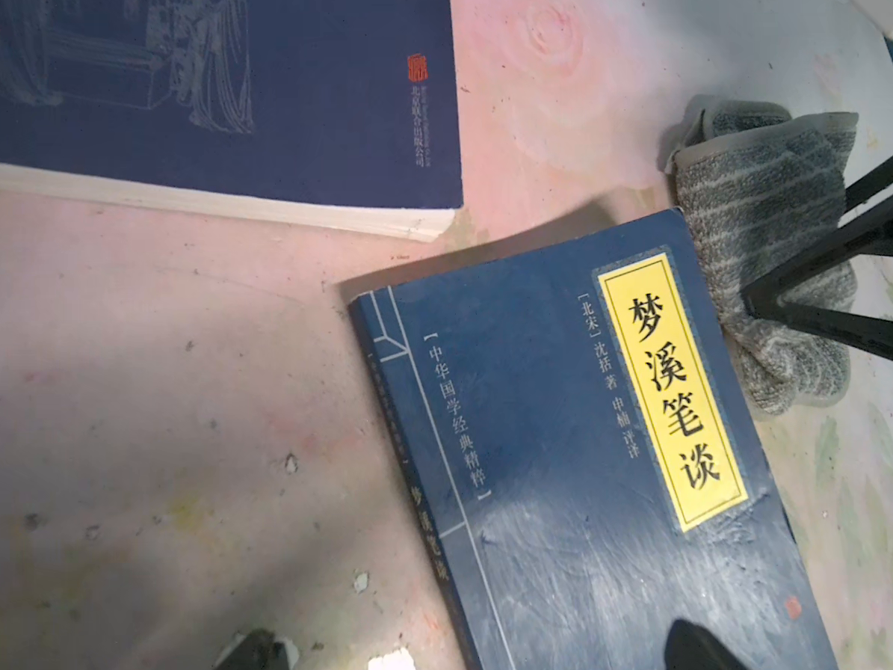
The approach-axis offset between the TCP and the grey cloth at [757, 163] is 16.3 centimetres.
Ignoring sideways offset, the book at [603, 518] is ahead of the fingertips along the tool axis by 5.8 centimetres.
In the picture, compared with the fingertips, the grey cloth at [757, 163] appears higher.
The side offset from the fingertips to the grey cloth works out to 12.1 centimetres right.
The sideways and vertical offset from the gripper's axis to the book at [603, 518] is 4.1 centimetres right and 3.0 centimetres down.
